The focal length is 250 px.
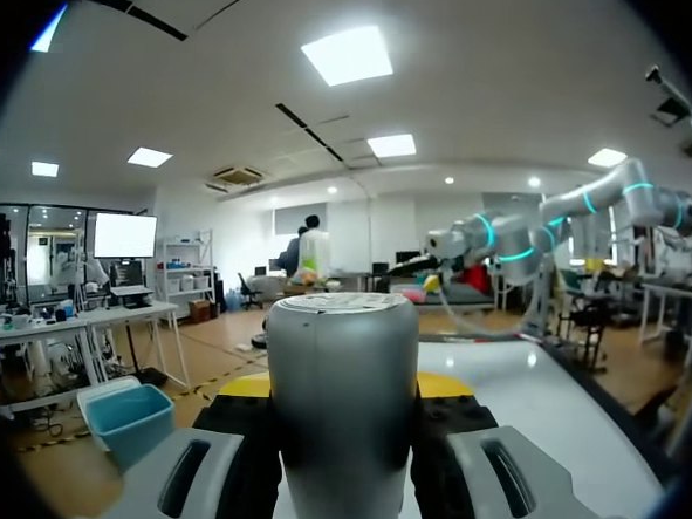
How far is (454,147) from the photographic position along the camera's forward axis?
122.54 inches

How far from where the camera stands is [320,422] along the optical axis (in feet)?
0.213

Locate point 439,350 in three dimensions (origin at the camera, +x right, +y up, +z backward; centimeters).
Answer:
(27.6, -26.9, -66.1)

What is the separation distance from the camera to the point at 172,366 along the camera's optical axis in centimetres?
195.5

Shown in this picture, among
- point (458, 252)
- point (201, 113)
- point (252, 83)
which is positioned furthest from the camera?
point (201, 113)

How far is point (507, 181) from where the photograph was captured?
151.52 inches

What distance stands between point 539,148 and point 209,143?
15.129ft

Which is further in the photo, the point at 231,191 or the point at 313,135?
the point at 231,191

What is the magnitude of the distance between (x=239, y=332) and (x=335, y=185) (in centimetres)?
315.2

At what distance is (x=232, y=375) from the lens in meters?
1.987

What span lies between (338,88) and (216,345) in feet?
10.609

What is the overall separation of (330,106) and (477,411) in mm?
2745

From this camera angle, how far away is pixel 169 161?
109.71 inches

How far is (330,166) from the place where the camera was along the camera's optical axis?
4.024m

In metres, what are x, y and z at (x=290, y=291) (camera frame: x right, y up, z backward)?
(-0.526, -0.301, -2.323)

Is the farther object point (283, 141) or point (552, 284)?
point (283, 141)

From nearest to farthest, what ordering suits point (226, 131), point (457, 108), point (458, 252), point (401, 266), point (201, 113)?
1. point (458, 252)
2. point (401, 266)
3. point (201, 113)
4. point (457, 108)
5. point (226, 131)

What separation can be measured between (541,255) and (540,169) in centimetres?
433.7

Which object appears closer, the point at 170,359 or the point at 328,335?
the point at 328,335

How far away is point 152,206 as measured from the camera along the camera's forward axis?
3.593 metres

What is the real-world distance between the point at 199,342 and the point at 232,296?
2.213 meters

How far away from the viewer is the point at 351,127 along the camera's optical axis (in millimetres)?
2721

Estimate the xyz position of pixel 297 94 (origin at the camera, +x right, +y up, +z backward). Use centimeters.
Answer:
(-46.4, 158.9, -197.2)
